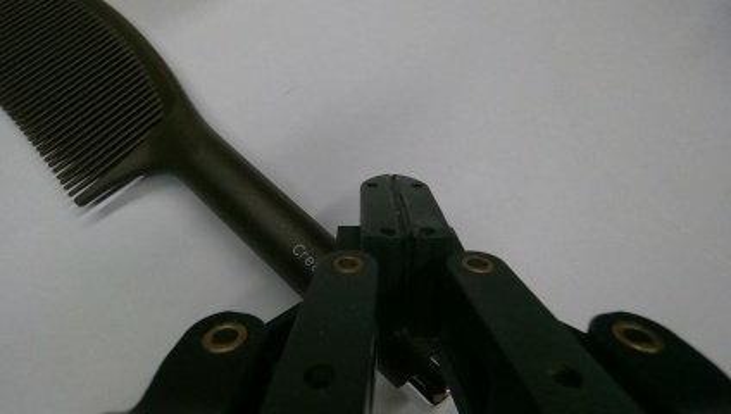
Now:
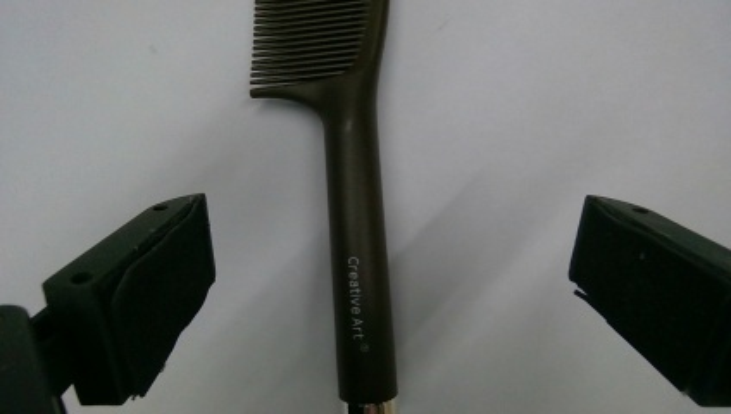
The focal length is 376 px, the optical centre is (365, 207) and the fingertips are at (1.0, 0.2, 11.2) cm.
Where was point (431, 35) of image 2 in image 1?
[278, 99]
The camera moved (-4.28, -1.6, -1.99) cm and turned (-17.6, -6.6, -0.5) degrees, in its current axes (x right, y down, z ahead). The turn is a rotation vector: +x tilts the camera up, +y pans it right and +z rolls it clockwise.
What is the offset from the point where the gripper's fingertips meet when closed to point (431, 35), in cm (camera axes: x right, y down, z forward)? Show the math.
Match in image 1: (278, 99)
Lens distortion: small
Without the rotation = (278, 99) rotated by (17.6, 6.6, 0.5) degrees = (315, -40)
Parallax in x = 315 - 431 = -116 px
Pixels from centre = 315 - 365 = -50 px
Depth = (focal length · move right - pixels from centre · move ahead) / parallax = (376 · (-4.28) - (-50) · (-1.99)) / (-116) = (-1609.28 - 99.5) / (-116) = -1708.78 / (-116) = 14.7 cm
Right of the camera = (x - centre x) · depth / focal length = (431 - 365) · 14.7 / 376 = 2.6 cm
Down from the camera = (y - centre y) · depth / focal length = (35 - 207) · 14.7 / 376 = -6.7 cm
From the fingertips = (right, down, depth) - fingertips = (2.6, -6.7, 14.7) - (1.0, 0.2, 11.2) = (1.6, -6.9, 3.5) cm
Between the fingers? no
